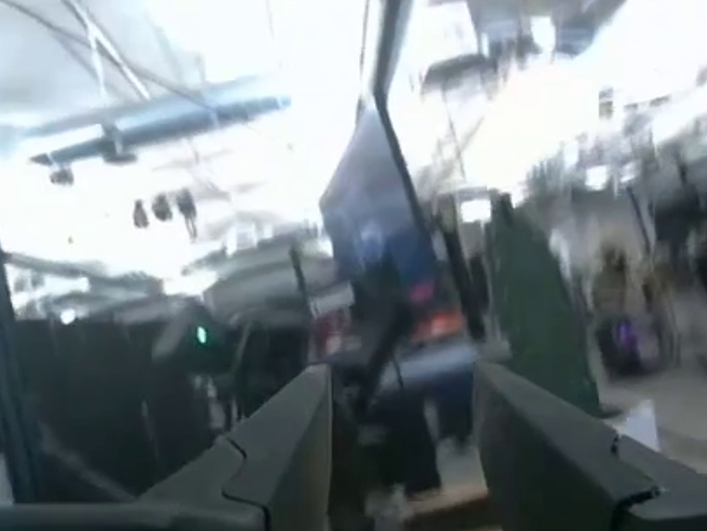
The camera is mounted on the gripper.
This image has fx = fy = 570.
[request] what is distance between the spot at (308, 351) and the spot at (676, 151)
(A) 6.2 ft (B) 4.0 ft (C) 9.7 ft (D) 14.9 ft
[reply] D
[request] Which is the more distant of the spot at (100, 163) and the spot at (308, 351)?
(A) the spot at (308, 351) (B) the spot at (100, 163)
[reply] B
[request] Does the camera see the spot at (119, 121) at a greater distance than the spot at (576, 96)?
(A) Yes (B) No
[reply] B
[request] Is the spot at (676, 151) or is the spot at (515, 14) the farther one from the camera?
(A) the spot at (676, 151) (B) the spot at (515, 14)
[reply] A
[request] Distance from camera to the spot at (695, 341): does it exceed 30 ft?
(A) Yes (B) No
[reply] B
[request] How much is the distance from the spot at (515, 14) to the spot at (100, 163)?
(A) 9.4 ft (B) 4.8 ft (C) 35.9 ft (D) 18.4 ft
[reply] A
